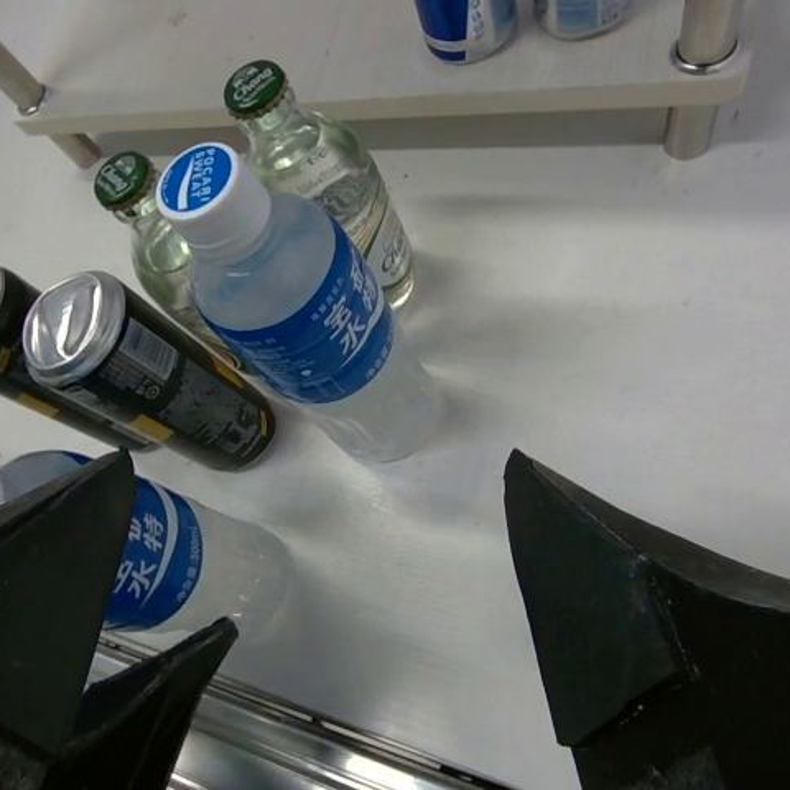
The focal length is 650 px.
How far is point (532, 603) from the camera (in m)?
0.127
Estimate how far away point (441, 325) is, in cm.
38.0
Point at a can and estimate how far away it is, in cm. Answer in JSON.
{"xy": [101, 344], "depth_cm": 26.7}
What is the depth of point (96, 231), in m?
0.518
